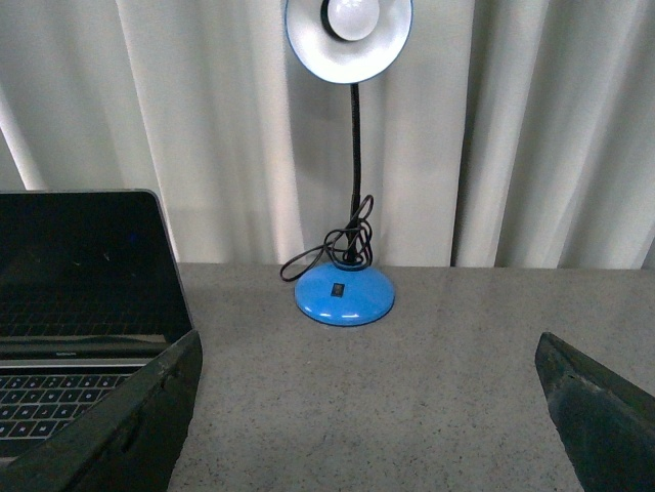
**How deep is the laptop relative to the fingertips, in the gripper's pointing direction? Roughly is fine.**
266 mm

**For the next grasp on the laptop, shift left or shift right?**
Left

